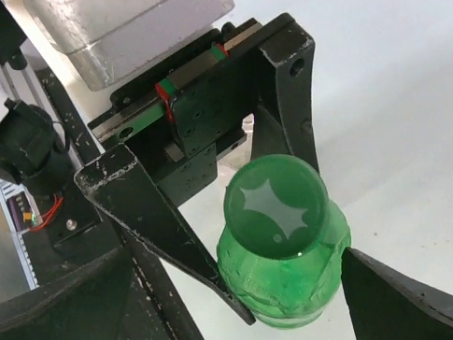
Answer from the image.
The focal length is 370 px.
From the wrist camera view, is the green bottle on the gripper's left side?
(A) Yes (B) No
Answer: B
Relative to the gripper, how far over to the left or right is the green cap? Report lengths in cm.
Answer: right 1.2 centimetres
